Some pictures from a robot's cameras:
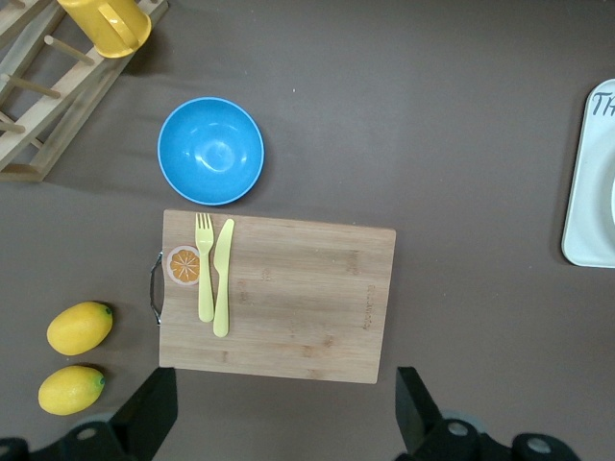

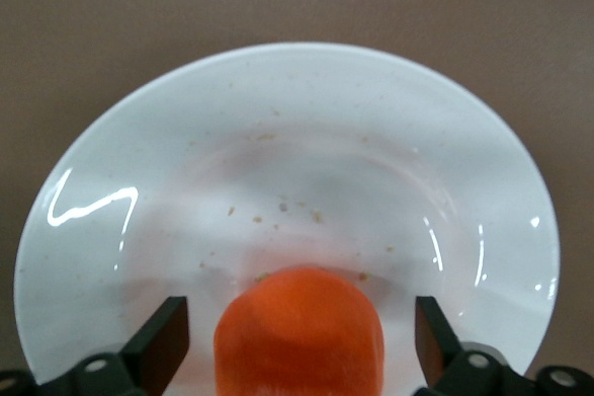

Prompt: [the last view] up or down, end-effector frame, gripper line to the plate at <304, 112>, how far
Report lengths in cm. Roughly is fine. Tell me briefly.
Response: The plate at <304, 112> is 8 cm up.

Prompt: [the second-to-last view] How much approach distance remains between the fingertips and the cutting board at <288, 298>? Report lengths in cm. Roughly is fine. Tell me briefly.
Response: I'd say 37 cm.

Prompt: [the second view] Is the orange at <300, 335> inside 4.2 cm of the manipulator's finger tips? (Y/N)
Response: Y

